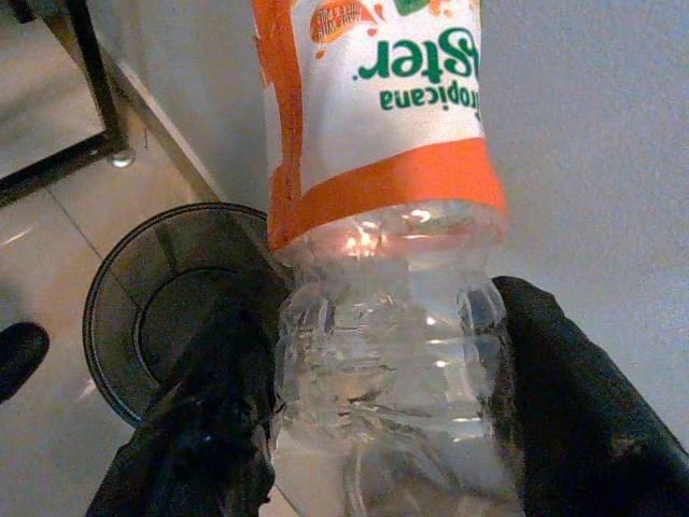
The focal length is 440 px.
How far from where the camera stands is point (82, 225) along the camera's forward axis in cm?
68.0

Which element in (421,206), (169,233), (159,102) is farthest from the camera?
(159,102)

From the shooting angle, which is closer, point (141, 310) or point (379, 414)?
point (379, 414)

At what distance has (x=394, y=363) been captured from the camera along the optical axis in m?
0.07

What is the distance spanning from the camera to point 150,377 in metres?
0.61

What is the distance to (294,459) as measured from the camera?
7.7 centimetres

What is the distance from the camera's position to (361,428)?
0.08 metres

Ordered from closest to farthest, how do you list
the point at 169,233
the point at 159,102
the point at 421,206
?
1. the point at 421,206
2. the point at 169,233
3. the point at 159,102

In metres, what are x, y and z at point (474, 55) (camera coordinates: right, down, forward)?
(0.023, -0.036, 0.079)

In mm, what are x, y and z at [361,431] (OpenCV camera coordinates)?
(3, 31, 76)

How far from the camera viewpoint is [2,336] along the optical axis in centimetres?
59.1

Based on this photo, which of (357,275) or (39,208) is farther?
(39,208)

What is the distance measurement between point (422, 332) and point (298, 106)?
0.05m

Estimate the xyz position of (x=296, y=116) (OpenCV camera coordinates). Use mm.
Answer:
(-9, -25, 81)

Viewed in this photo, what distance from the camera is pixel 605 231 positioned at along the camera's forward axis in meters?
0.21

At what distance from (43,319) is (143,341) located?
15.3 cm

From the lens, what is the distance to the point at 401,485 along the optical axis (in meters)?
0.08

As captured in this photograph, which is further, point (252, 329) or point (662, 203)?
point (662, 203)

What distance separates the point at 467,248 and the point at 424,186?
13 mm

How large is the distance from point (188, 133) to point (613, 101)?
0.59m

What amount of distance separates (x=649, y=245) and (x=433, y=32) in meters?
0.18

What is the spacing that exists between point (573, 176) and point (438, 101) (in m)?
0.17

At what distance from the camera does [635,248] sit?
0.677ft
